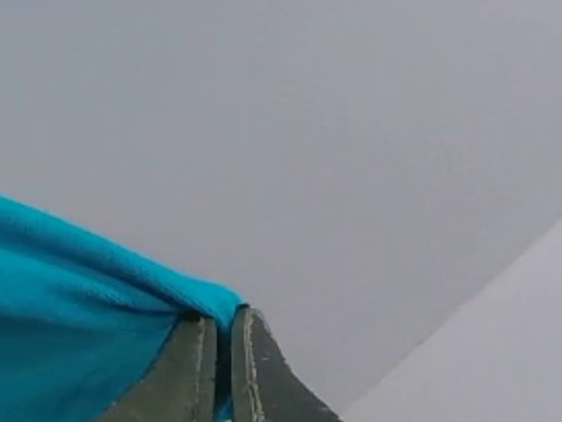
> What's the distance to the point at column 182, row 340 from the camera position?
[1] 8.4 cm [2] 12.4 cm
2
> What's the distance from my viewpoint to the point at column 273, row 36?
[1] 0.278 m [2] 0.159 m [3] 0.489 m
3
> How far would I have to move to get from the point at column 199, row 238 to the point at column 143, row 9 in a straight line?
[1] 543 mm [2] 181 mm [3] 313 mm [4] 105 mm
2
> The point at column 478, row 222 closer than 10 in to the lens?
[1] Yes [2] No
2
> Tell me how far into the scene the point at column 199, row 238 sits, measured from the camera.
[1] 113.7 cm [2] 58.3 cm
2
